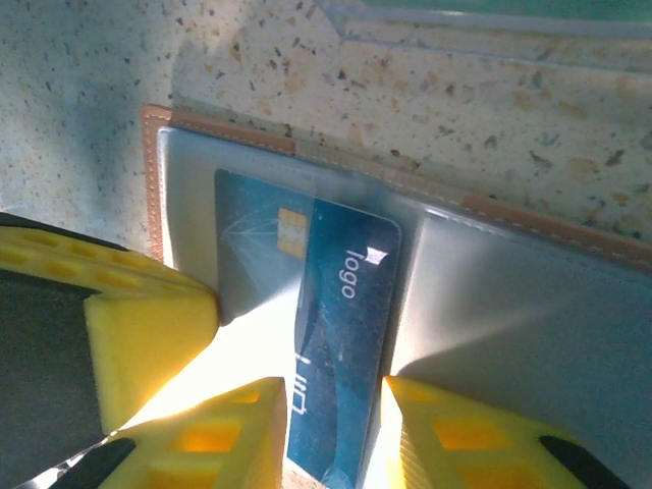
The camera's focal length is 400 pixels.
How far is the blue credit card @ column 346, row 307 displaced sideways from the gripper fingers? Reply in plain English.
It comes to 3 mm right.
wrist camera vertical offset from the gripper axis to the blue credit card @ column 346, row 307
Reply in plain English.
Looks like 16 mm up.
I need the approach-axis distance from the fingertips to the blue credit card @ column 346, row 307. Reply in plain English.
The blue credit card @ column 346, row 307 is 14 mm ahead.
